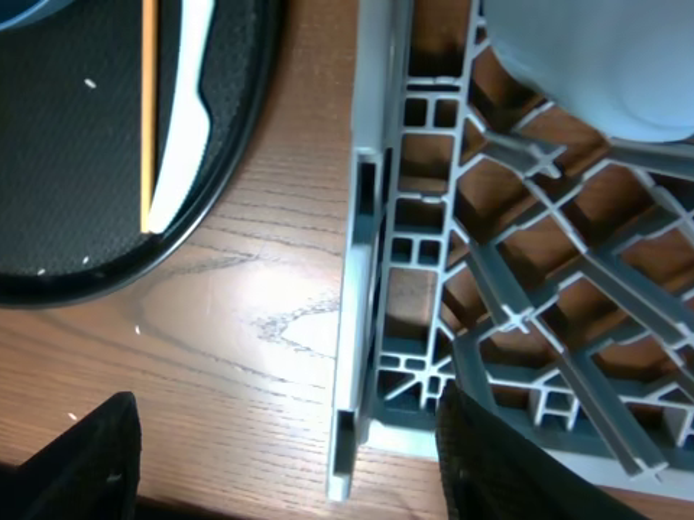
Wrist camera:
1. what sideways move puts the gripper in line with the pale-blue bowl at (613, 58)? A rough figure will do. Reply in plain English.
To be in line with the pale-blue bowl at (613, 58), the fingertips should slide 91 mm to the right.
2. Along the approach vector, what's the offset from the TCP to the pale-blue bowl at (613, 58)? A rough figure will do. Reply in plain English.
Along the tool axis, the pale-blue bowl at (613, 58) sits beyond the tool tip by 71 mm.
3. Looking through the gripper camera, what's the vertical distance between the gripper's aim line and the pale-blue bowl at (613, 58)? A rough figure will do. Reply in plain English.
According to the wrist camera, the pale-blue bowl at (613, 58) sits relative to the claw's center line at 68 mm up.
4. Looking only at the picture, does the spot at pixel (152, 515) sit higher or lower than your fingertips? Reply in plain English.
In the picture, the spot at pixel (152, 515) appears lower than the fingertips.
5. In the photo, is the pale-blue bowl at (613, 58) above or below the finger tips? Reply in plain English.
In the photo, the pale-blue bowl at (613, 58) is above the finger tips.
